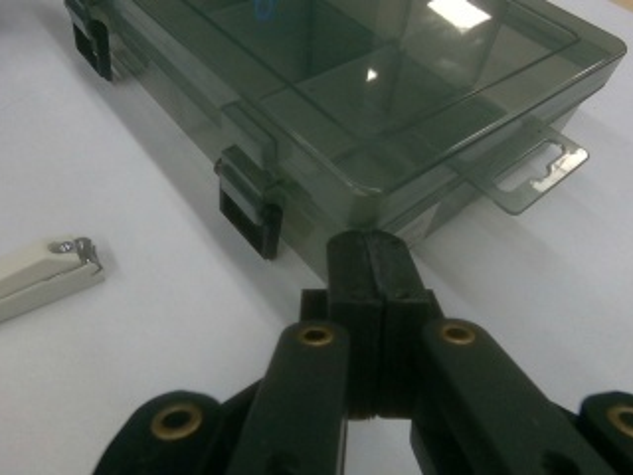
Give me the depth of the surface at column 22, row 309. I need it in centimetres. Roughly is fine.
13 centimetres.
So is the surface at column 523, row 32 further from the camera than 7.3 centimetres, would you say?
Yes.
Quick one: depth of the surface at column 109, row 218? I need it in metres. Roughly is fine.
0.15 metres.
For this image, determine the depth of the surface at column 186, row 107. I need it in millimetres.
163 millimetres.
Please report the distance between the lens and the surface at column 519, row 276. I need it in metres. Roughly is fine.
0.15 metres.
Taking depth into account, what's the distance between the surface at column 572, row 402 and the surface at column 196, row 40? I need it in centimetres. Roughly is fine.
15 centimetres.
